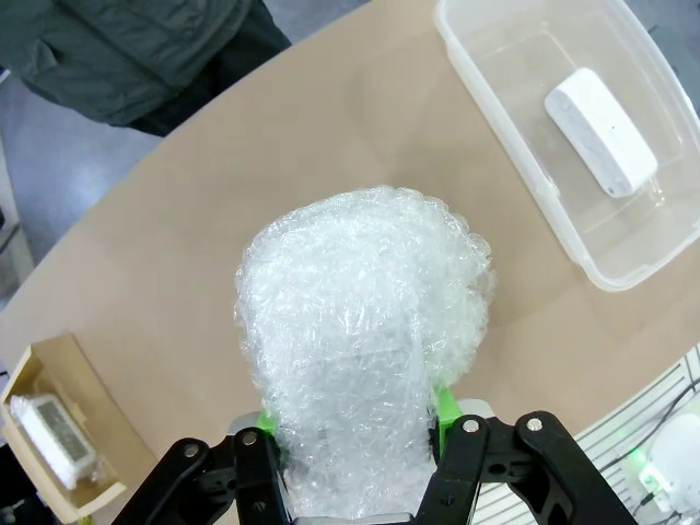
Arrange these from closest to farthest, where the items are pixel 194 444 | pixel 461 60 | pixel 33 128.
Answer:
pixel 194 444
pixel 461 60
pixel 33 128

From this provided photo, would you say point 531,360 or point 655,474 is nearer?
point 531,360

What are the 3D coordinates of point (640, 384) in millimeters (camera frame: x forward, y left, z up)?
(402, -368, -148)

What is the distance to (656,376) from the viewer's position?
398 millimetres

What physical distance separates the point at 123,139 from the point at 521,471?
1820mm

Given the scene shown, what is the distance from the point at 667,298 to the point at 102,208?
0.77 meters

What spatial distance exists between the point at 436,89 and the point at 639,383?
443mm

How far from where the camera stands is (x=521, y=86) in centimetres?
39.9

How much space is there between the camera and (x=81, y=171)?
1.50 m

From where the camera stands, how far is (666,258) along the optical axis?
0.962 ft

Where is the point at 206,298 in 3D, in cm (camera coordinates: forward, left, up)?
(46.9, 18.2, -3.6)

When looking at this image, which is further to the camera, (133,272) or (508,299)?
(133,272)

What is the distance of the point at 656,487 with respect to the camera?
1.557 ft

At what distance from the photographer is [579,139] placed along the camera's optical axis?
14.52 inches

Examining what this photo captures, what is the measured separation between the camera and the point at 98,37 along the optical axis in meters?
0.36

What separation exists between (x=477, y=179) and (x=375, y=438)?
362 mm

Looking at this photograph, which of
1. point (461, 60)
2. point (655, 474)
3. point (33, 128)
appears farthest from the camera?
point (33, 128)

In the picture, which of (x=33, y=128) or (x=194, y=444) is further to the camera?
(x=33, y=128)

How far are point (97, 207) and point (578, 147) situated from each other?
629 mm

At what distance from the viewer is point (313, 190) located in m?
0.44

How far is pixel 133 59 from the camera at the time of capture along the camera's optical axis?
1.378 ft

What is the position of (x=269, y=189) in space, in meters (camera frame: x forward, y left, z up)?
(0.447, 0.097, 0.092)

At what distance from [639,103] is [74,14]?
658 mm
